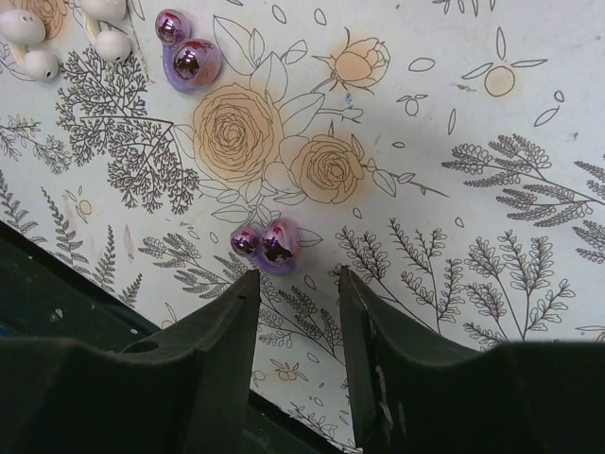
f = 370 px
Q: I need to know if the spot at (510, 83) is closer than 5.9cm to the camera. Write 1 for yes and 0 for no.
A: 0
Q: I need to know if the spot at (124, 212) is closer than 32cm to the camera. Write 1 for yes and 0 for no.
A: 1
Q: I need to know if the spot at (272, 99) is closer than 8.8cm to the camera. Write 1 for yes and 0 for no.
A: 0
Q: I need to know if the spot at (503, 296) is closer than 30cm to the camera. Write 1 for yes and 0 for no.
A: 1
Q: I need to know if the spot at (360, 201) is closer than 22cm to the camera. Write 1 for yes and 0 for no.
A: 1
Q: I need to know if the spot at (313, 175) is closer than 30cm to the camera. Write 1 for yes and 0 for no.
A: 1
